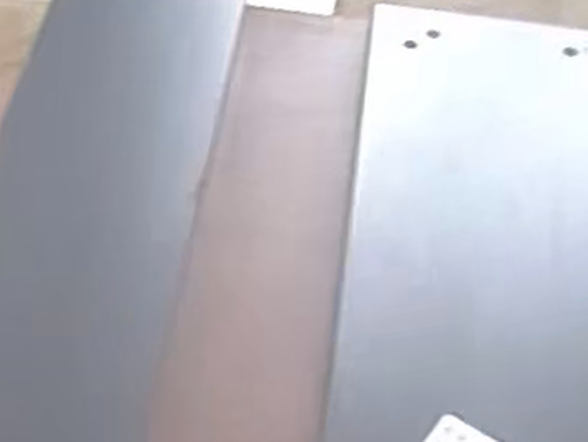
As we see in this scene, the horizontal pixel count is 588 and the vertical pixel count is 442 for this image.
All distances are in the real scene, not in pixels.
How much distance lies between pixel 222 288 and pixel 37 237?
0.459ft

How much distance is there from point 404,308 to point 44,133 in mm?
302

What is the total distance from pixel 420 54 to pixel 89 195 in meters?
0.31

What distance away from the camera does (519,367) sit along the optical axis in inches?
29.94

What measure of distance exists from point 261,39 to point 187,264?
0.902 feet

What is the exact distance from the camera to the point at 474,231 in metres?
0.84

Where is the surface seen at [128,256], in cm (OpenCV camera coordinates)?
(-11.6, 2.5, 80.7)

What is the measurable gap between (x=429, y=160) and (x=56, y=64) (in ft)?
0.98

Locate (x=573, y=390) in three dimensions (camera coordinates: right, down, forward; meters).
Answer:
(0.181, 0.110, 0.757)

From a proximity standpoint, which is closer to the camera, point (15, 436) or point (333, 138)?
point (15, 436)

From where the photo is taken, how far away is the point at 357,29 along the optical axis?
98.9 centimetres

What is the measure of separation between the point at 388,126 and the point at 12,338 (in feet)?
1.09

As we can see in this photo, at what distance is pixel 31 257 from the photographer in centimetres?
80.5

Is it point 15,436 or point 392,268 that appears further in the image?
point 392,268

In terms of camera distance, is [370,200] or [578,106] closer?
[370,200]

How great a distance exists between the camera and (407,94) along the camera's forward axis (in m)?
0.94

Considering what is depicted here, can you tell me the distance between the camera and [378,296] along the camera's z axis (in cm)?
78.8

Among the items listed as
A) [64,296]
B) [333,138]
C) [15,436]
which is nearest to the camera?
[15,436]

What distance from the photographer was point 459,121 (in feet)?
3.02

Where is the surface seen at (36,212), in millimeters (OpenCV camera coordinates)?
(-186, -6, 825)

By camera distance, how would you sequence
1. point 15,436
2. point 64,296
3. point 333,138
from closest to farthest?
point 15,436, point 64,296, point 333,138

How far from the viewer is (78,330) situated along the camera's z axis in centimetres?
76.9

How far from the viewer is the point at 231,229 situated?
2.685ft
